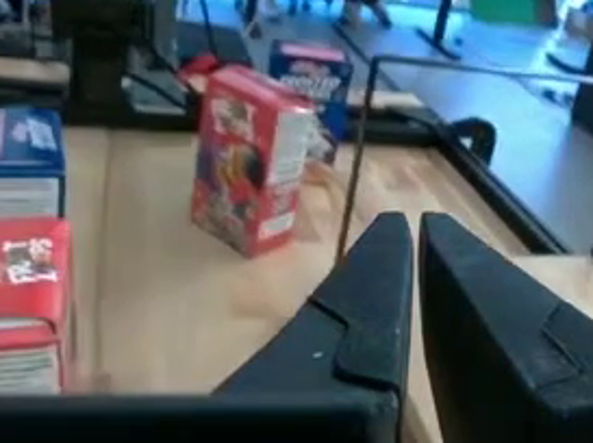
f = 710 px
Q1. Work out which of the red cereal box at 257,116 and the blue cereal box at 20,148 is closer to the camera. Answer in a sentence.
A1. Between the red cereal box at 257,116 and the blue cereal box at 20,148, the one more in the foreground is the blue cereal box.

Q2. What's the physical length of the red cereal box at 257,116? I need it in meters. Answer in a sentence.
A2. The estimate for the length of the red cereal box at 257,116 is 0.127 m.

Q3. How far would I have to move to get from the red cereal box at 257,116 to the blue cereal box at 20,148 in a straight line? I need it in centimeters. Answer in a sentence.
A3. The red cereal box at 257,116 and the blue cereal box at 20,148 sit about 18.0 cm from each other.

